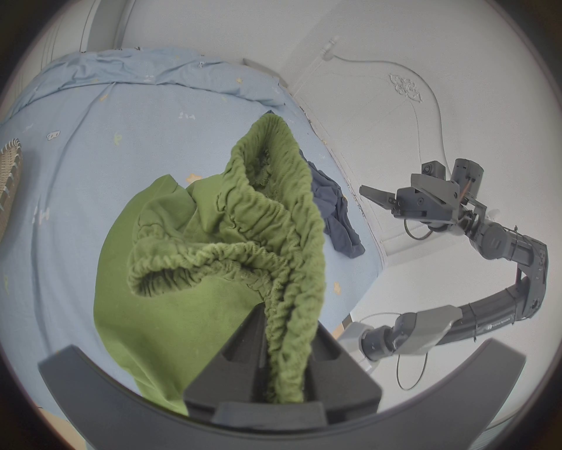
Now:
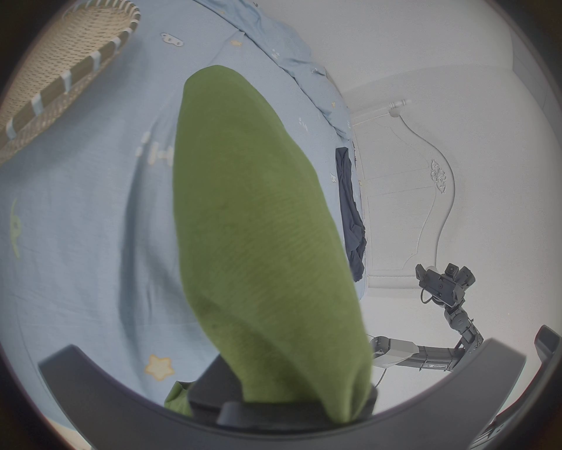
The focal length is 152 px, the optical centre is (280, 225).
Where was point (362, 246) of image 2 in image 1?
[342, 209]
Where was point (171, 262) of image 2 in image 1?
[53, 282]
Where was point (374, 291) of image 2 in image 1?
[396, 258]
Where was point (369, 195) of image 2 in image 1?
[342, 149]
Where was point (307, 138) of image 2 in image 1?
[193, 125]
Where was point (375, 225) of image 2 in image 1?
[362, 179]
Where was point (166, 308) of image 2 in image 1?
out of view
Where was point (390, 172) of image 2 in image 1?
[351, 113]
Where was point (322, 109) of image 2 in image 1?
[227, 91]
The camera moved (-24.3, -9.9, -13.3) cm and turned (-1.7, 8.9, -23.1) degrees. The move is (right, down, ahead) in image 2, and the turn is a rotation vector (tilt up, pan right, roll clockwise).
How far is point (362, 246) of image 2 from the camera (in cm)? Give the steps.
Same point in image 1: (342, 209)
Lens distortion: too large to triangulate
Depth ~ 66.3 cm
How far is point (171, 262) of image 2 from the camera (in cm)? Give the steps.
Same point in image 1: (53, 282)
Lens distortion: too large to triangulate
Depth ~ 14.1 cm
